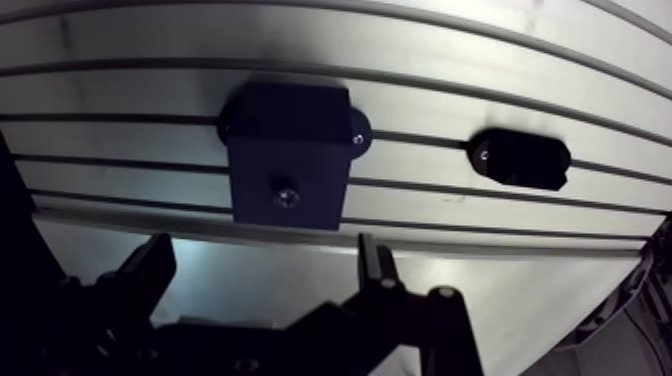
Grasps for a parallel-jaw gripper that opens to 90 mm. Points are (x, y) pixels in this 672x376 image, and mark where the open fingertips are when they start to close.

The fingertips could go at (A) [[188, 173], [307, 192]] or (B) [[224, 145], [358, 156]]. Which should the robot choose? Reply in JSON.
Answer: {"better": "B", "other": "finger_hits_object"}

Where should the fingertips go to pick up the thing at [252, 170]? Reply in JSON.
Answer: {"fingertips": [[224, 158], [356, 169]]}

